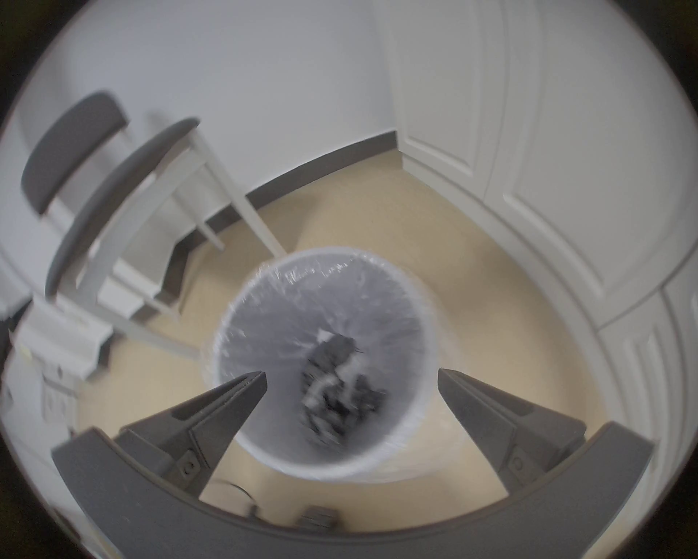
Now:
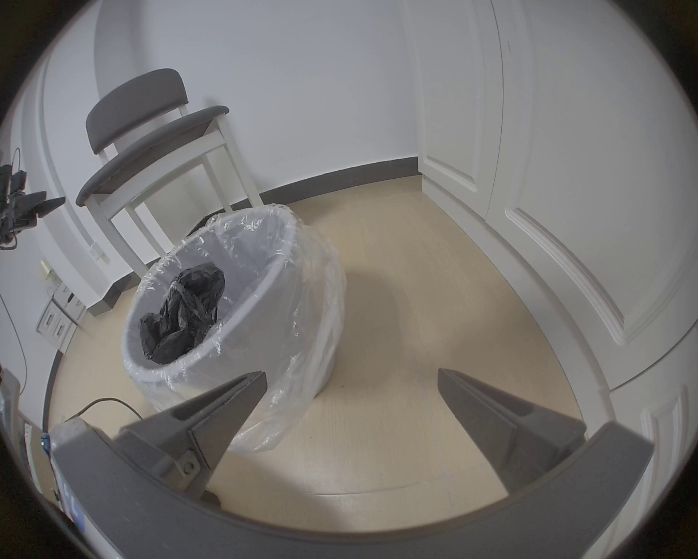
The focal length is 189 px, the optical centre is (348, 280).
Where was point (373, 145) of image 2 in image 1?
[344, 128]
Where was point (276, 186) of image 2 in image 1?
[249, 189]
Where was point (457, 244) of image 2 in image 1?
[456, 222]
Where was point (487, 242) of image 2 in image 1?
[483, 218]
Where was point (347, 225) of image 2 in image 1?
[344, 219]
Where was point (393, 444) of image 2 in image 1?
hidden
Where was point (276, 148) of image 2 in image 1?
[241, 149]
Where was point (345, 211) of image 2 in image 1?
[335, 204]
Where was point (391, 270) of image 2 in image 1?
[409, 260]
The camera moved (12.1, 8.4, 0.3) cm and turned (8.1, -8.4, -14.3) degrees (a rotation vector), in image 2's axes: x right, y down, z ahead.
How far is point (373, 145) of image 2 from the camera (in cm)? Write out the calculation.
In image 1: (344, 128)
Lens distortion: too large to triangulate
Depth ~ 71.8 cm
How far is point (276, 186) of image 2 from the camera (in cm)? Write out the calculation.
In image 1: (249, 189)
Lens distortion: too large to triangulate
Depth ~ 80.3 cm
